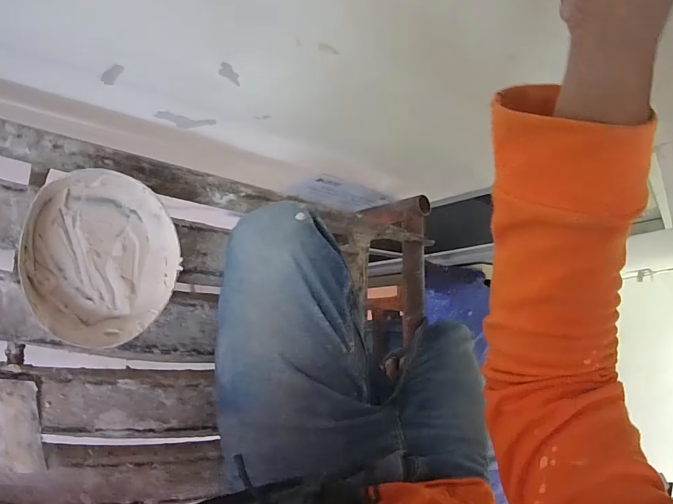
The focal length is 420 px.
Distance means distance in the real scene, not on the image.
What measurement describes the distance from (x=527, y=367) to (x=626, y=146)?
0.155m

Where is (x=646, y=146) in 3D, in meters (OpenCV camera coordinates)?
(0.150, -0.049, 0.158)

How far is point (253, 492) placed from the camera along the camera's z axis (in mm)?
370

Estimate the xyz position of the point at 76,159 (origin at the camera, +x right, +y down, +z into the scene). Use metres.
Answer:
(-0.296, -0.096, 0.397)

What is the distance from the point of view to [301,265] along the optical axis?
426 mm

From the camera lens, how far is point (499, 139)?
210 mm

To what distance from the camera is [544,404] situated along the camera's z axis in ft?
0.762

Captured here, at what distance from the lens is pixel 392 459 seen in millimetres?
435

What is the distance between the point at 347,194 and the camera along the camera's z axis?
0.912 m

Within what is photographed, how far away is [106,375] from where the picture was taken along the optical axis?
42.0 cm

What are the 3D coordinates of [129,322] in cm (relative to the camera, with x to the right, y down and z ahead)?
(-22.5, 8.0, 41.1)

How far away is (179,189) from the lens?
48.8cm

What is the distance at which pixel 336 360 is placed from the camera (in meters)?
0.429
